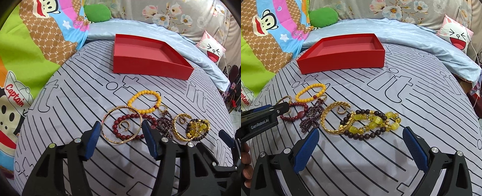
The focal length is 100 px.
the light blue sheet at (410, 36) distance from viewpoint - 46cm
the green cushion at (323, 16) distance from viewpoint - 78cm
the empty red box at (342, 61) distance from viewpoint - 25cm
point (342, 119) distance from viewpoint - 17cm
